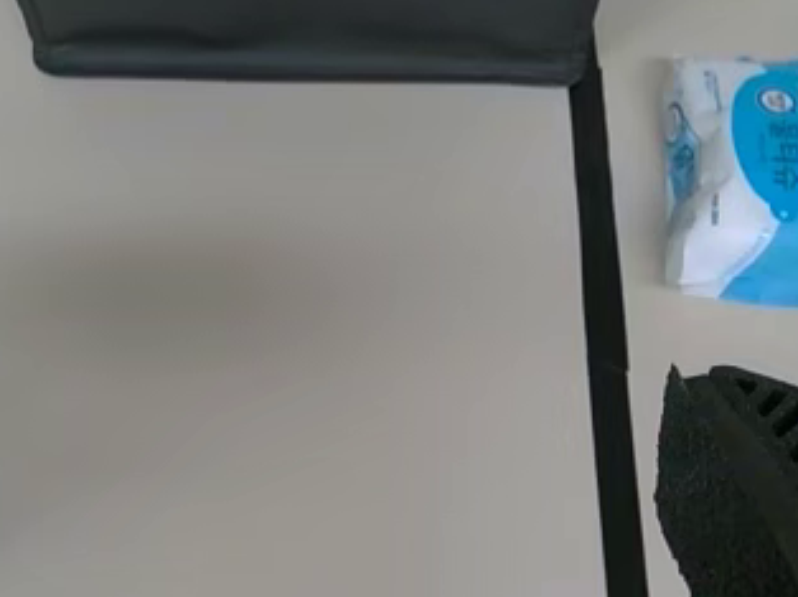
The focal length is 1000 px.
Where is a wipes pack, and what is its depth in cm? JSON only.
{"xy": [763, 232], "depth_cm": 44.8}
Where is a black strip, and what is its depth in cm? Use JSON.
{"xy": [595, 194], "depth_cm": 51.5}
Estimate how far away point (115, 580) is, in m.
0.428
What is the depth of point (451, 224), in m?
0.506
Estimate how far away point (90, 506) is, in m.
0.442
